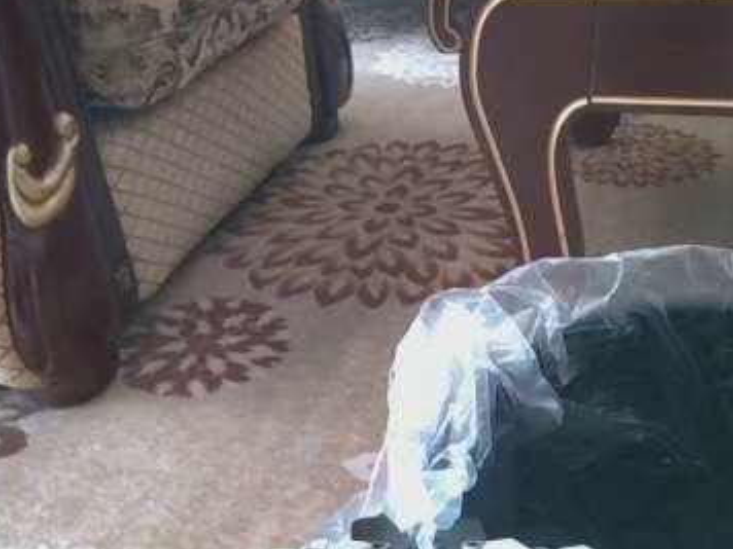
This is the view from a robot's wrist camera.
When you look at this photo, can you tell me which of the two, the point at 264,48 or the point at 85,120, is positioned farther away from the camera that took it?
A: the point at 264,48
B: the point at 85,120
A: the point at 264,48
Say the depth of the point at 167,309.
A: 3.01 metres
B: 1.82 metres
C: 1.10 metres
D: 4.97 metres
C: 1.10 metres
Answer this for the image: the point at 622,181 closer to the camera than the point at 243,7?
A: No
B: Yes
A: No
